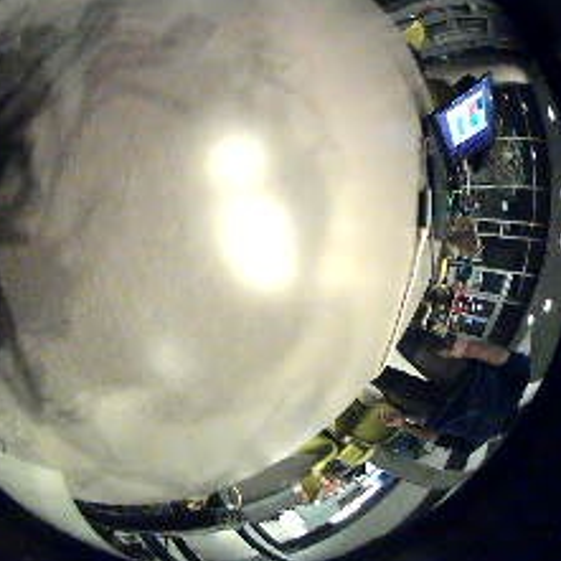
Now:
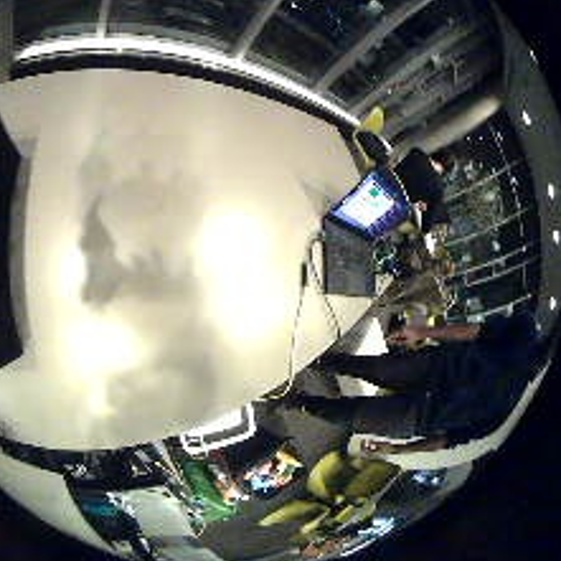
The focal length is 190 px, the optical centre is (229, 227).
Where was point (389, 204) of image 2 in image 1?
[484, 126]
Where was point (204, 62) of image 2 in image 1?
out of view
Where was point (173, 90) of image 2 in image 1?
out of view
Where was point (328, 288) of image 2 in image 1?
[433, 231]
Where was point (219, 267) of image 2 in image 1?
[333, 197]
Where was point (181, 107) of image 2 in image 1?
out of view
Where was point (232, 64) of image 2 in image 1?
out of view
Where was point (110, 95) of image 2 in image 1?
out of view
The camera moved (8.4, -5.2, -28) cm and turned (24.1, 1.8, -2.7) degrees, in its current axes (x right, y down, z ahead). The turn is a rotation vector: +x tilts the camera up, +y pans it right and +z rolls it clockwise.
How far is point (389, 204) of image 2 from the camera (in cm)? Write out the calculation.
Match in image 1: (484, 126)
Lens distortion: too large to triangulate
Depth by eye ≈ 55.1 cm
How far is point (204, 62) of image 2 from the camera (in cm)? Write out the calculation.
Match in image 1: out of view, so can't triangulate
Depth by eye ≈ 126.9 cm
